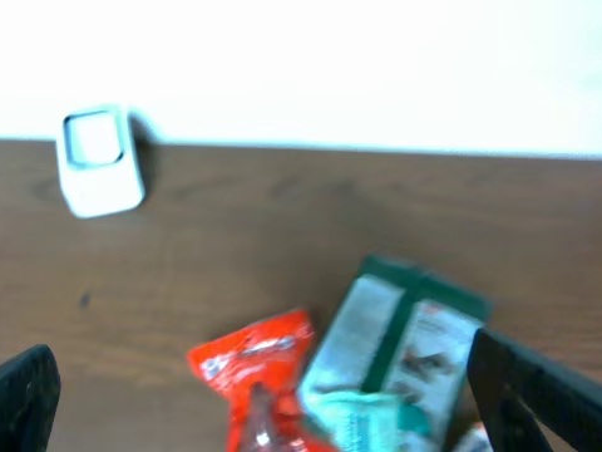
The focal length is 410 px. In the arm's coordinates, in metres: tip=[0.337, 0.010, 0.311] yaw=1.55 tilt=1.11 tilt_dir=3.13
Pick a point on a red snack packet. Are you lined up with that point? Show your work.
Red snack packet: pixel (247, 364)
Where the gripper would land if lowered straight down: below the picture
Error right in the picture ≈ -0.012 m
Error up in the picture ≈ 0.098 m
Picture right, in the arm's axes = (cos(yaw), sin(yaw)) = (cos(1.55), sin(1.55)) = (0.021, 1.000)
Picture up, in the arm's axes = (-sin(yaw), cos(yaw)) = (-1.000, 0.021)
Move = error right × picture right + error up × picture up = -0.012 × (0.021, 1.000) + 0.098 × (-1.000, 0.021) = (-0.098, -0.010) m
New position = tip + move = (0.337, 0.010) + (-0.098, -0.010) = (0.239, 0.000) m
Length of the move = √((-0.098)² + (-0.010)²) = 0.099 m
Lined up (within 0.02 m)? 0.099 ≥ 0.02, so no
